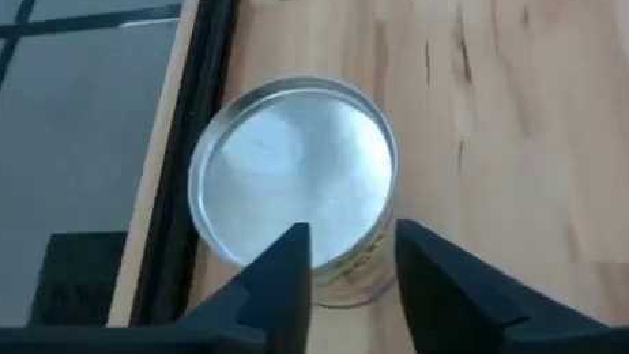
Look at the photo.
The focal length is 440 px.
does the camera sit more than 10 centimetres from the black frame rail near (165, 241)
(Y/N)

Y

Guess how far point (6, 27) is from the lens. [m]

It's 1.744 metres away.

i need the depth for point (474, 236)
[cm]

It's roughly 21.6 centimetres from the lens.

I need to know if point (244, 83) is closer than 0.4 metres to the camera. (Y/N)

Y

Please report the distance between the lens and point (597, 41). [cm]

Approximately 23.8 centimetres.

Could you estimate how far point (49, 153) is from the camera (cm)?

Around 143.8 centimetres.

